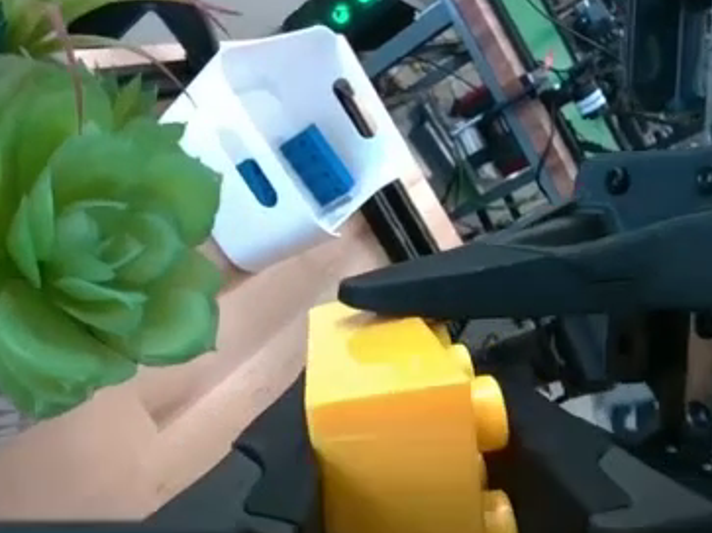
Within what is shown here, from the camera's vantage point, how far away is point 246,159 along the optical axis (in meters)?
0.40

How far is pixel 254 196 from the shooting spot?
0.41 m

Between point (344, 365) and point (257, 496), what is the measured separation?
0.03 m

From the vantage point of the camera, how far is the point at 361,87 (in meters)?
0.57

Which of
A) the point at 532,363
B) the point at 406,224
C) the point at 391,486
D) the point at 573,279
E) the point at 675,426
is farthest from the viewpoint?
the point at 406,224

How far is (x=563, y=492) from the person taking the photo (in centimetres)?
6.5

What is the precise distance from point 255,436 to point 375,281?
48 mm

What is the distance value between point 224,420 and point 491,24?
1.41m

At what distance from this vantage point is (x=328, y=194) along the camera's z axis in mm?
542

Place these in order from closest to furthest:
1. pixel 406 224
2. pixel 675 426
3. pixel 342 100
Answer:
pixel 675 426
pixel 342 100
pixel 406 224

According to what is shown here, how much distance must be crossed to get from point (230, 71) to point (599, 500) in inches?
16.77

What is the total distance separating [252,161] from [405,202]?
11.57 inches

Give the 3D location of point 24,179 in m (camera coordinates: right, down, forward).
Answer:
(-0.083, -0.022, 0.159)

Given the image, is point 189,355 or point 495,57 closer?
point 189,355

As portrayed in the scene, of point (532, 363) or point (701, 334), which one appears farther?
point (532, 363)

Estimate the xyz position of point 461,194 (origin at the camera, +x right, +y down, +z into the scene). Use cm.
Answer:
(46.6, -31.3, 282.6)

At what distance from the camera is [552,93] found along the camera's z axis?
5.153ft

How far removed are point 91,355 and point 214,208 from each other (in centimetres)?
6.1

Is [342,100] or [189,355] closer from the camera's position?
[189,355]

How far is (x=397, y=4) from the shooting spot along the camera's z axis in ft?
7.76

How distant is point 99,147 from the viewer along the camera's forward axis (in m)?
0.17

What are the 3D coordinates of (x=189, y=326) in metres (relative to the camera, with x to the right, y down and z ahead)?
(-0.049, 0.018, 0.186)

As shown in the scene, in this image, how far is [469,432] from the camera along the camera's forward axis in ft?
0.25
